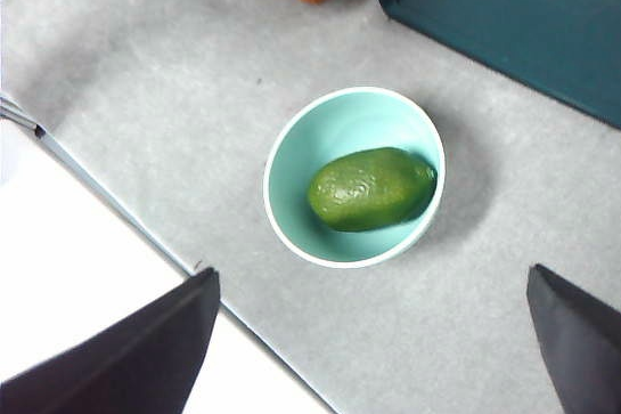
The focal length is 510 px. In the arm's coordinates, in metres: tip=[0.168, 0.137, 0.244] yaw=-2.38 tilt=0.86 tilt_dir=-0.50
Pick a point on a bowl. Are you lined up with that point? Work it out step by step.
Bowl: at (285, 149)
Where the gripper would land if lowered vertically: (490, 354)
Gap right in the image ≈ -0.118 m
Gap up in the image ≈ 0.126 m
Image right, in the arm's axes = (cos(yaw), sin(yaw)) = (cos(-2.38), sin(-2.38)) = (-0.724, -0.690)
Image up, in the arm's axes = (-sin(yaw), cos(yaw)) = (0.690, -0.724)
Move = gap right × image right + gap up × image up = -0.118 × (-0.724, -0.690) + 0.126 × (0.690, -0.724) = (0.172, -0.010) m
Target = tip + move = (0.168, 0.137) + (0.172, -0.010) = (0.340, 0.127) m
Distance to move = √(0.172² + (-0.010)²) = 0.172 m
Lined up (within 0.02 m)? 0.172 ≥ 0.02, so no
